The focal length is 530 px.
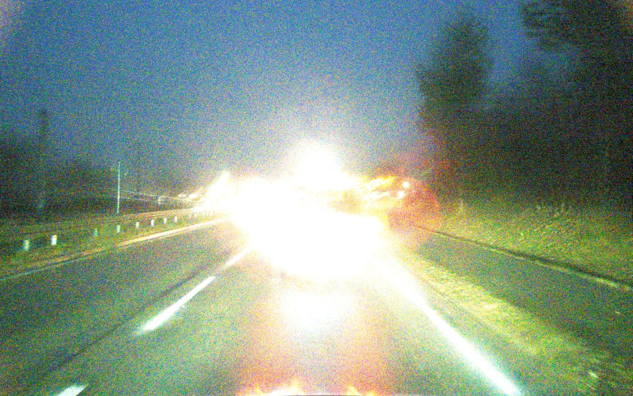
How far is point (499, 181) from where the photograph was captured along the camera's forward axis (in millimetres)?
25196

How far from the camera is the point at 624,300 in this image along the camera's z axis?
7.69 meters

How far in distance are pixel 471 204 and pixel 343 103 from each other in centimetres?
2300

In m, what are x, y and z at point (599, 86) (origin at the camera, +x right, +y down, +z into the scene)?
(8.42, -3.14, 16.15)

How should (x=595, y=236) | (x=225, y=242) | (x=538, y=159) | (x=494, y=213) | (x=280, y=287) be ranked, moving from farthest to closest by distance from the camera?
(x=494, y=213) → (x=538, y=159) → (x=225, y=242) → (x=595, y=236) → (x=280, y=287)

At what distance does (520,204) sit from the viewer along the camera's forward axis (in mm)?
21982

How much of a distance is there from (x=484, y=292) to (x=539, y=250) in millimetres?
8549

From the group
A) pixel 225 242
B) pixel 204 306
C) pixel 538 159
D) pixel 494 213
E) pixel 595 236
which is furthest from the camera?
pixel 494 213

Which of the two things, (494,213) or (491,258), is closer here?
(491,258)

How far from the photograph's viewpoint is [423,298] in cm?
828

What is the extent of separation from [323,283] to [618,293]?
183 inches

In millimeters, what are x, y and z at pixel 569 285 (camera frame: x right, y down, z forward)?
(4258, 1480, 9147)

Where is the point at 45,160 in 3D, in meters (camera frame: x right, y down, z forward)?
(-10.96, -1.28, 21.08)

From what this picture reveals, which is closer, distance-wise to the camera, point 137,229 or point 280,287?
point 280,287

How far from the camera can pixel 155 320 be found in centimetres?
677

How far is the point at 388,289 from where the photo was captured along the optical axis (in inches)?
357

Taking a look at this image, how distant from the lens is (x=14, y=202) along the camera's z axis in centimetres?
2771

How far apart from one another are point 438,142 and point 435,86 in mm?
12760

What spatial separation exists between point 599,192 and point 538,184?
4.26 meters

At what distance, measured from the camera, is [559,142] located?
2289cm

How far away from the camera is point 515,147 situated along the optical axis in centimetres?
2350

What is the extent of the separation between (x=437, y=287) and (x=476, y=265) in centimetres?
306

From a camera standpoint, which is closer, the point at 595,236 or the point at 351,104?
the point at 351,104
